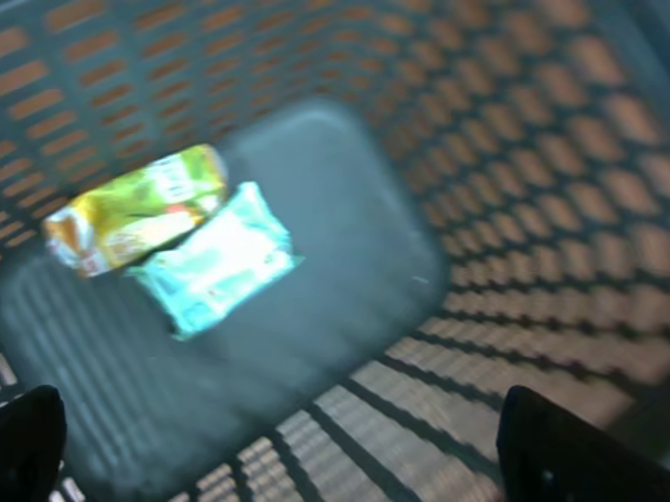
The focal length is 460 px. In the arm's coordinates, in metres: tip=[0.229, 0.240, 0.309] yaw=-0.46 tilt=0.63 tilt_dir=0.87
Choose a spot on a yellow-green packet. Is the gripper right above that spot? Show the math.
Yellow-green packet: at (136, 208)
Spot straight below the gripper: (211, 345)
Offset right in the image: about -0.061 m
Offset up in the image: about 0.104 m
Image right, in the arm's axes = (cos(yaw), sin(yaw)) = (cos(-0.46), sin(-0.46)) = (0.896, -0.444)
Image up, in the arm's axes = (-sin(yaw), cos(yaw)) = (0.444, 0.896)
Move = offset right * image right + offset up * image up = -0.061 * (0.896, -0.444) + 0.104 * (0.444, 0.896) = (-0.008, 0.120) m
Goal = tip + move = (0.229, 0.240) + (-0.008, 0.120) = (0.221, 0.360) m
Distance to move = sqrt((-0.008)^2 + 0.120^2) = 0.120 m
Lined up (within 0.02 m)? 0.120 >= 0.02, so no
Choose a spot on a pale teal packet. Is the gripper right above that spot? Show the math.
Pale teal packet: at (218, 258)
Spot straight below the gripper: (211, 345)
Offset right in the image: about 0.002 m
Offset up in the image: about 0.069 m
Image right, in the arm's axes = (cos(yaw), sin(yaw)) = (cos(-0.46), sin(-0.46)) = (0.896, -0.444)
Image up, in the arm's axes = (-sin(yaw), cos(yaw)) = (0.444, 0.896)
Move = offset right * image right + offset up * image up = 0.002 * (0.896, -0.444) + 0.069 * (0.444, 0.896) = (0.032, 0.061) m
Goal = tip + move = (0.229, 0.240) + (0.032, 0.061) = (0.261, 0.301) m
Distance to move = sqrt(0.032^2 + 0.061^2) = 0.069 m
Lined up (within 0.02 m)? 0.069 >= 0.02, so no
